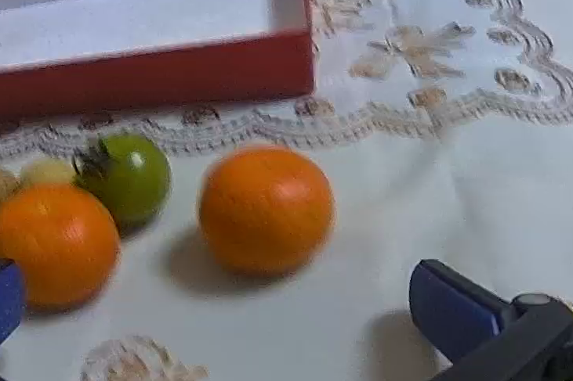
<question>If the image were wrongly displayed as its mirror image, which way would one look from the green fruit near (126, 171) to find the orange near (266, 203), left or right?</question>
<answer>left</answer>
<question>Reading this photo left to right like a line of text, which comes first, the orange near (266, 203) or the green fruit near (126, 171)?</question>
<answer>the green fruit</answer>
